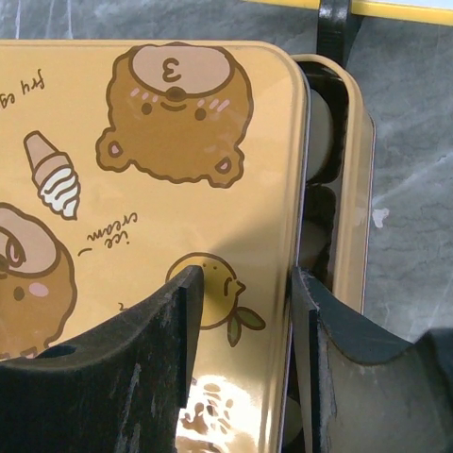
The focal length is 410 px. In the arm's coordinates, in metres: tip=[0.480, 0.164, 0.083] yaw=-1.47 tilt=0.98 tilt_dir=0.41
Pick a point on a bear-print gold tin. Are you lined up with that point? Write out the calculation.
Bear-print gold tin: at (103, 155)
Going straight down, the gripper lands at: (246, 276)
Gap right in the picture ≈ -0.055 m
Gap up in the picture ≈ 0.046 m
Picture right, in the arm's axes = (cos(yaw), sin(yaw)) = (cos(-1.47), sin(-1.47)) = (0.101, -0.995)
Picture up, in the arm's axes = (-sin(yaw), cos(yaw)) = (0.995, 0.101)
Move = gap right × picture right + gap up × picture up = -0.055 × (0.101, -0.995) + 0.046 × (0.995, 0.101) = (0.040, 0.059) m
Goal = tip + move = (0.480, 0.164) + (0.040, 0.059) = (0.520, 0.223) m
Length of the move = √(0.040² + 0.059²) = 0.071 m
Lined up (within 0.02 m)? 0.071 ≥ 0.02, so no
